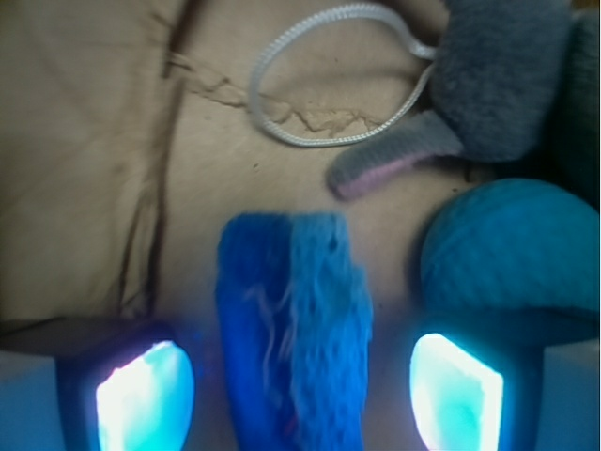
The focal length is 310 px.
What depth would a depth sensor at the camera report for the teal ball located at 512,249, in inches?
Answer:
~2.2 in
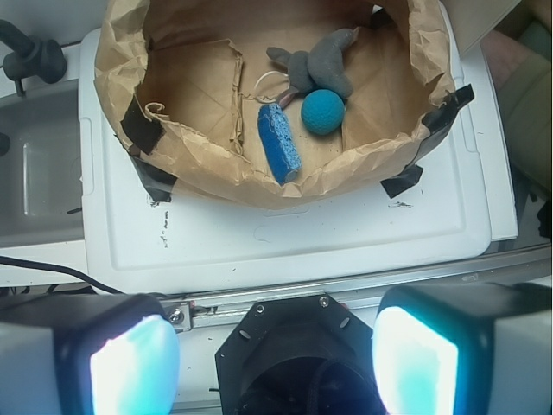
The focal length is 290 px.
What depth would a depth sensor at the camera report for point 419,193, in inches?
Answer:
~10.8 in
